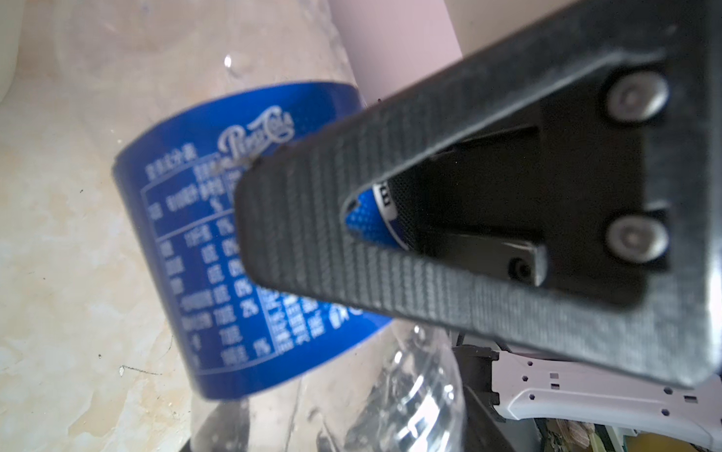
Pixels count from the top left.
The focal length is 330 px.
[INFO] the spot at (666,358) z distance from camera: 5.8cm
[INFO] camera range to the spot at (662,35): 5.2cm
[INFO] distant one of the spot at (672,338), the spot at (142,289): the spot at (142,289)
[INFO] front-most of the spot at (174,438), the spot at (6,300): the spot at (6,300)
